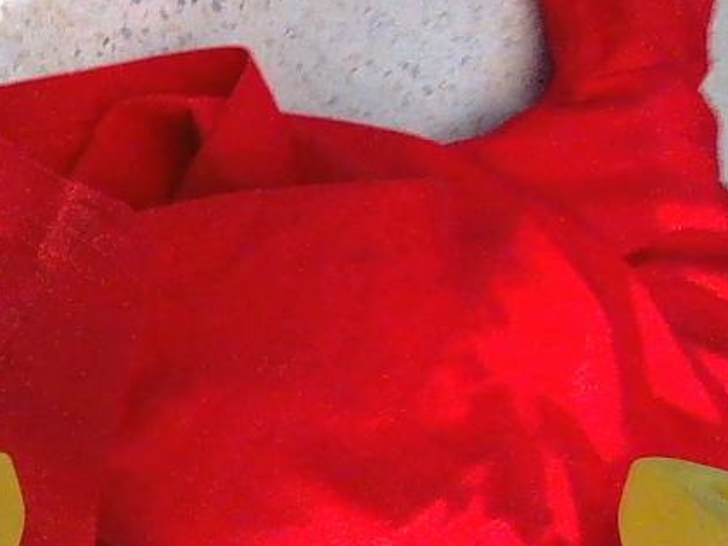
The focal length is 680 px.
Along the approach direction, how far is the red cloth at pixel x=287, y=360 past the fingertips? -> approximately 7.8 cm
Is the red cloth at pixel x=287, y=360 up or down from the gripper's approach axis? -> down
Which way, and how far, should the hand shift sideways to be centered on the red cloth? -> left 0.8 cm
